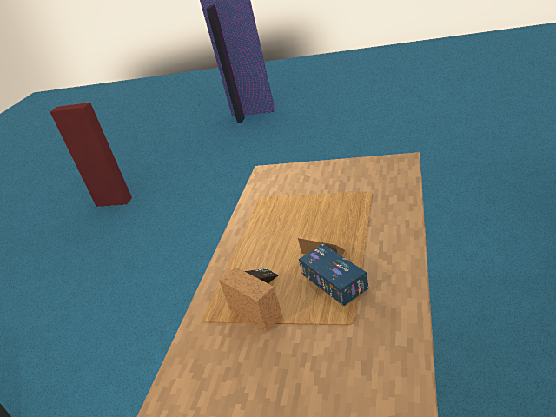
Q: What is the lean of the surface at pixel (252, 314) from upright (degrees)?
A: 0 deg.
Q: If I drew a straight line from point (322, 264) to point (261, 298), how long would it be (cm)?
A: 18.5 cm.
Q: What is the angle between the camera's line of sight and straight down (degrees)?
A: 58 deg.
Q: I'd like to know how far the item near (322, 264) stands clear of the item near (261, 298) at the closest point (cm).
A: 11.5 cm.
